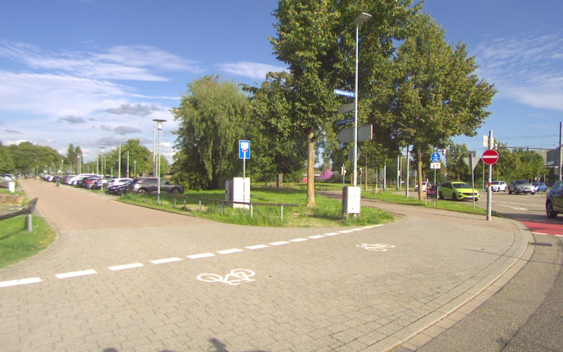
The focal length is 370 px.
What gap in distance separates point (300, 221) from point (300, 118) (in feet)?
14.0

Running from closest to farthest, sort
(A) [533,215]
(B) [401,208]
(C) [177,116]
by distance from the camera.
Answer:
(A) [533,215] < (B) [401,208] < (C) [177,116]

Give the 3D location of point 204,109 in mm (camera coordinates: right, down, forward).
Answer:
(-6895, -5792, 34095)

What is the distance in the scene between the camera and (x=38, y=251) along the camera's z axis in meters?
7.38

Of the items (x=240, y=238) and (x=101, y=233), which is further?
(x=101, y=233)

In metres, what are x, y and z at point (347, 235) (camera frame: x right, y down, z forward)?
(1.74, 1.52, 9.82)

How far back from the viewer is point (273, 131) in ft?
50.8

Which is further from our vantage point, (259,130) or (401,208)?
(401,208)

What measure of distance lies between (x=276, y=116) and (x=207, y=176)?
82.1 feet

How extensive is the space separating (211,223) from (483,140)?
11.1 m

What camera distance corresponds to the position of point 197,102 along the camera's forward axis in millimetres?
35750

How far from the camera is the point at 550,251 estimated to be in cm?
807

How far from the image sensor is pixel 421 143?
74.9 feet

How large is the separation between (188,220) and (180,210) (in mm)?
4016

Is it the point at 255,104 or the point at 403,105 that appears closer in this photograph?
the point at 255,104

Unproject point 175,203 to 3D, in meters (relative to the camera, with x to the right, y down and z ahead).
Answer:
(-6.30, 1.55, 22.38)

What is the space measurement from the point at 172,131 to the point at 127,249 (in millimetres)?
37586

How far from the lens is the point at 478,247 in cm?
840

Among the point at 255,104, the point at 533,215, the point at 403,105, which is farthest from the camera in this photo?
the point at 403,105

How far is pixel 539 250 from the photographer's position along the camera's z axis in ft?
26.9

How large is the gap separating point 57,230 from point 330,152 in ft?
132

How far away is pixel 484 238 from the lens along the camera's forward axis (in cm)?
983

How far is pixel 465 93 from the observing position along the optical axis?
22.8m
